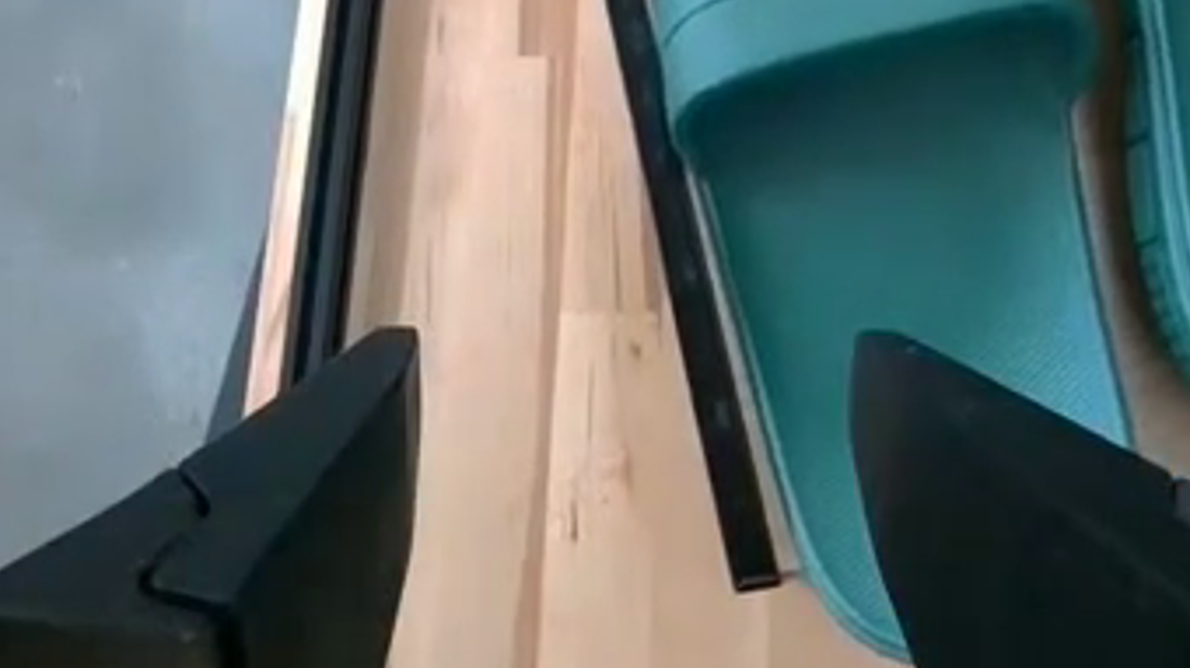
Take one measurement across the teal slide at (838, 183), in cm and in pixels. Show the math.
Actual size: about 9.1 cm
Opposite edges: (708, 222), (1067, 116)
Size in the image = sqrt((1067 - 708)^2 + (222 - 116)^2) = 374 px
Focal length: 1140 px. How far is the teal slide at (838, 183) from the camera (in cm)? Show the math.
Distance = focal length * actual size / size in the image = 1140 * 9.1 / 374 = 27.7 cm
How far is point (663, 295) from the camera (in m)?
0.473
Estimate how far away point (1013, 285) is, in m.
0.271
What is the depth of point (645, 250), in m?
0.481
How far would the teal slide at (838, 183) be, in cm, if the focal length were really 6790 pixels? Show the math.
Distance = focal length * actual size / size in the image = 6790 * 9.1 / 374 = 165.2 cm
